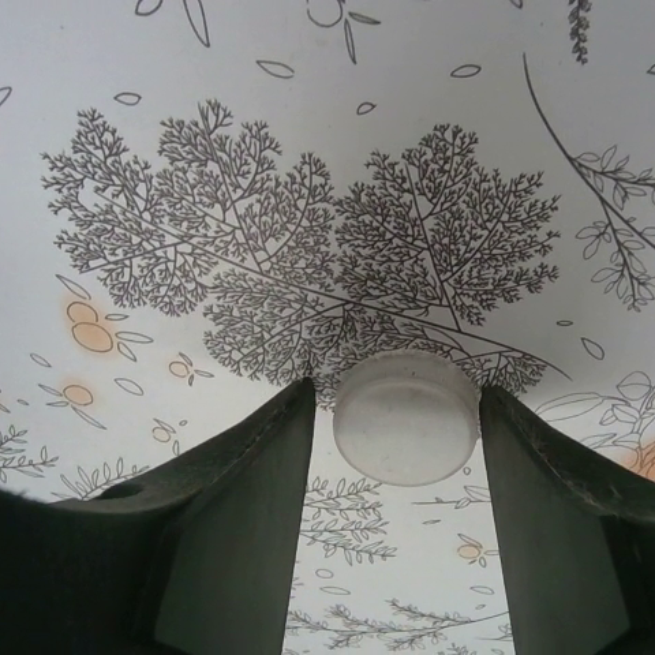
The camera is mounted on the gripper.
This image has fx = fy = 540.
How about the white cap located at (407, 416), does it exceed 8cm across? no
